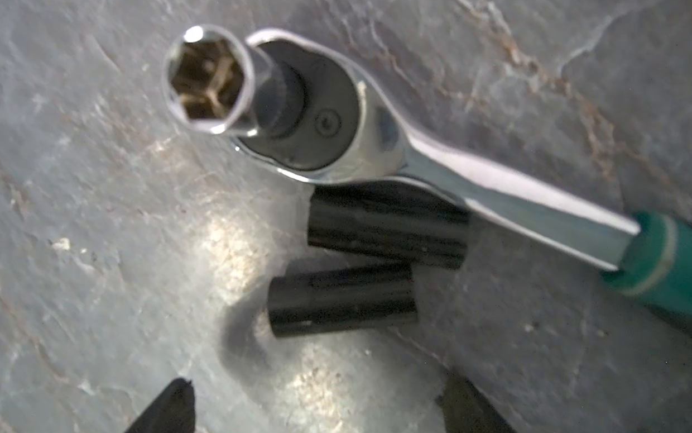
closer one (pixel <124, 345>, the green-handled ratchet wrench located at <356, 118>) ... green-handled ratchet wrench located at <356, 118>
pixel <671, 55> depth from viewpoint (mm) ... 79
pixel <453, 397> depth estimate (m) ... 0.095
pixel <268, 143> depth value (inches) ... 3.0
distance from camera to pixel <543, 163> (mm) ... 86
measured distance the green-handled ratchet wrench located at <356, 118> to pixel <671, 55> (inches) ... 2.6
